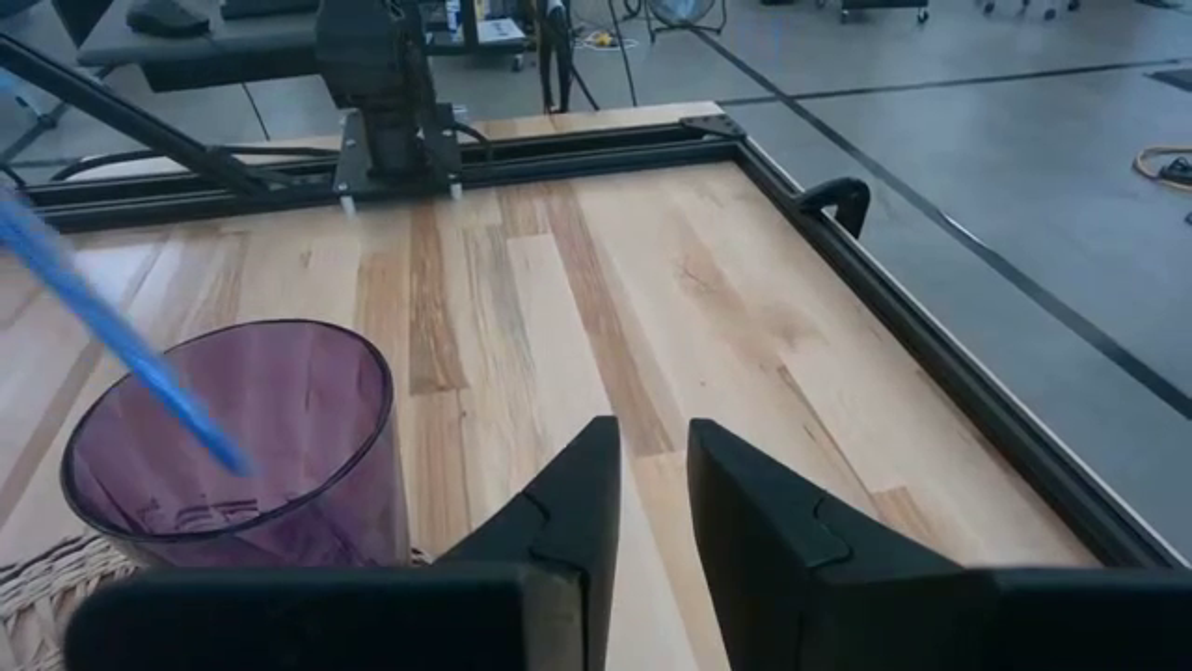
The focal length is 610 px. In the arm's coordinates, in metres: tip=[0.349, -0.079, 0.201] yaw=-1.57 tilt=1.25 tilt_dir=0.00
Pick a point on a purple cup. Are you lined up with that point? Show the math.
Purple cup: pixel (291, 381)
Spot straight below the gripper: below the image
Gap right in the image ≈ -0.124 m
Gap up in the image ≈ 0.092 m
Image right, in the arm's axes = (cos(yaw), sin(yaw)) = (cos(-1.57), sin(-1.57)) = (0.001, -1.000)
Image up, in the arm's axes = (-sin(yaw), cos(yaw)) = (1.000, 0.001)
Move = gap right · image right + gap up · image up = -0.124 · (0.001, -1.000) + 0.092 · (1.000, 0.001) = (0.092, 0.124) m
New position = tip + move = (0.349, -0.079) + (0.092, 0.124) = (0.441, 0.045) m
Distance to move = √(0.092² + 0.124²) = 0.154 m
Lined up (within 0.02 m)? 0.154 ≥ 0.02, so no
